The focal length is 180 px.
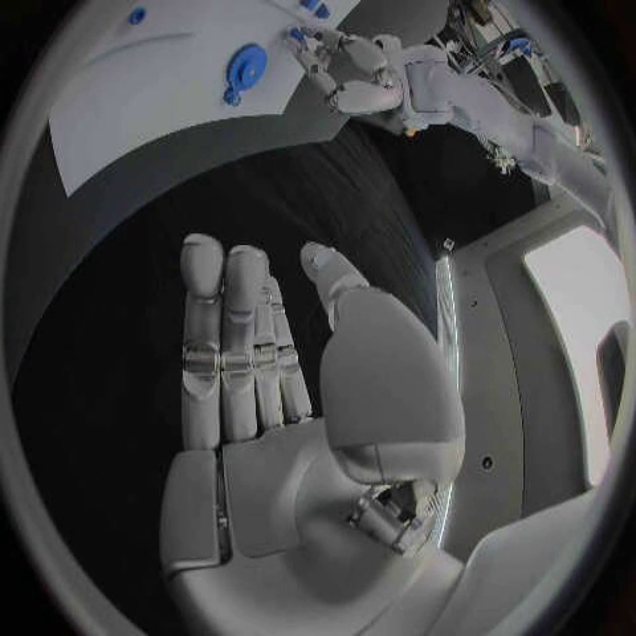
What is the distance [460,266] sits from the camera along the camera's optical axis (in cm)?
222.4

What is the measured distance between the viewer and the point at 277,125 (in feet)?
1.04

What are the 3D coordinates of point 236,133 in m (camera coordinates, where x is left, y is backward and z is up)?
(0.145, -0.247, 0.277)

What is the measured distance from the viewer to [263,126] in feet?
0.94

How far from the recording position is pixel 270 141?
34.9 cm

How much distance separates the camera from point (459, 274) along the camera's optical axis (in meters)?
2.19

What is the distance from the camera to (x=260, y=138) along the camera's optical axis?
1.023 ft

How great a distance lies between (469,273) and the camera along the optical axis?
2.01 meters

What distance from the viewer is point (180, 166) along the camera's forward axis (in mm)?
199

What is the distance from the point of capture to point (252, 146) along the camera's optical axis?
314 mm
